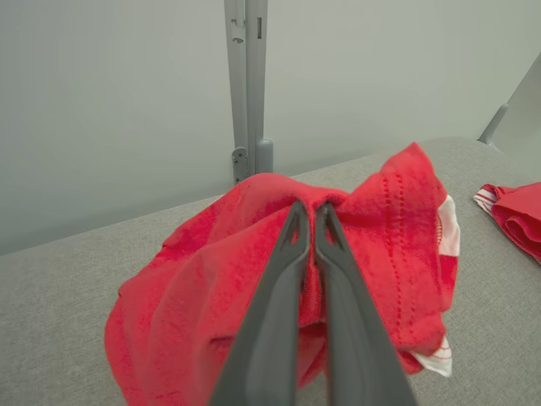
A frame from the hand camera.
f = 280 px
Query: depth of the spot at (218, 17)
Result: 44.2 centimeters.
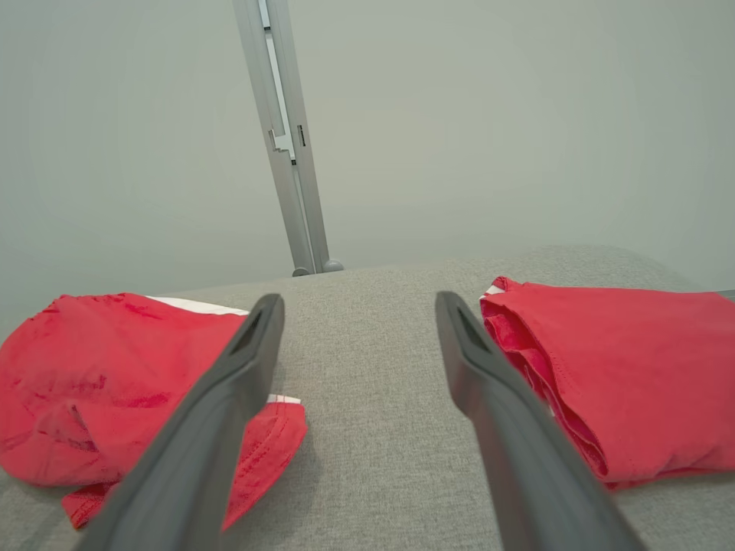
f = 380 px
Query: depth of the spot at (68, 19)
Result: 54.0 centimeters.
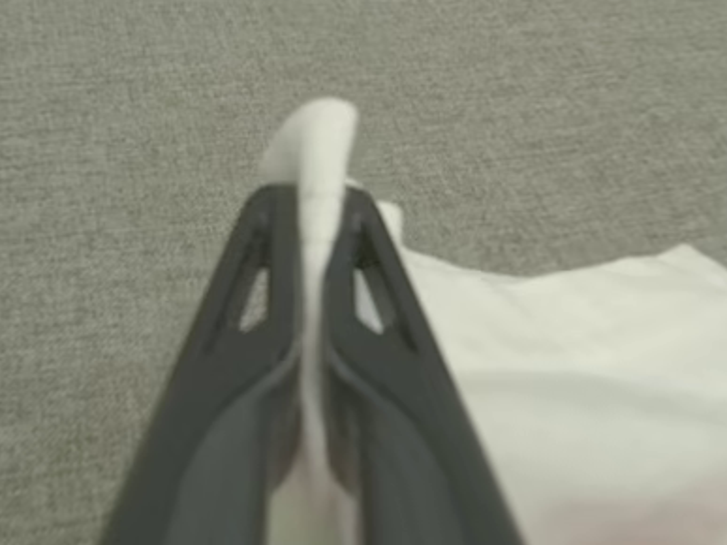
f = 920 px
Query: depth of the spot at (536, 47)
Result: 24.3 centimeters.
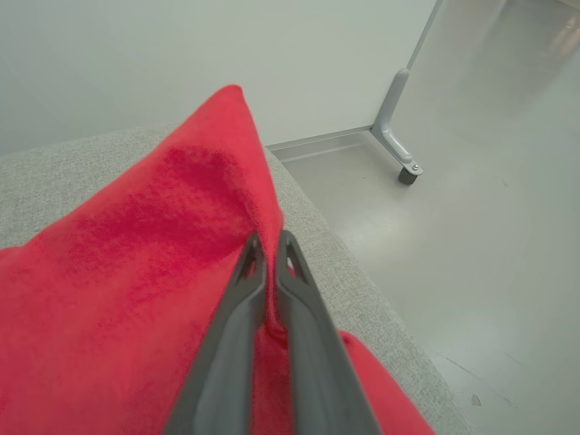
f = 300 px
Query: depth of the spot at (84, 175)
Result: 24.6 centimeters.
